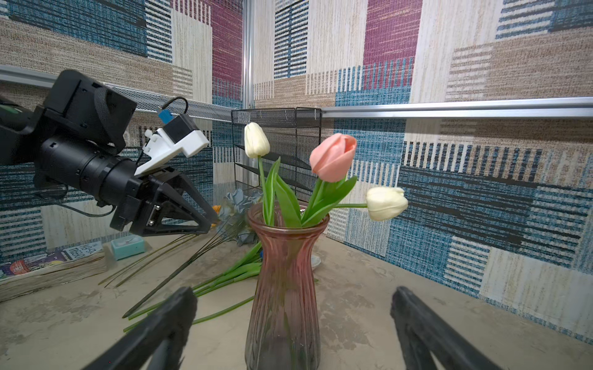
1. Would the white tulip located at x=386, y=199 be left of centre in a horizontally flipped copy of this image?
yes
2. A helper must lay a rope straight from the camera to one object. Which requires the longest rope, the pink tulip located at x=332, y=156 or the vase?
the vase
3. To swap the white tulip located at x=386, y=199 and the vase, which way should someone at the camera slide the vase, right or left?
right
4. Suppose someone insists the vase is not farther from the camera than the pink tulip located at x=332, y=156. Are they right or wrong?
wrong
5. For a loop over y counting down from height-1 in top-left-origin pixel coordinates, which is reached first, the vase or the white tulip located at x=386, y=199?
the vase
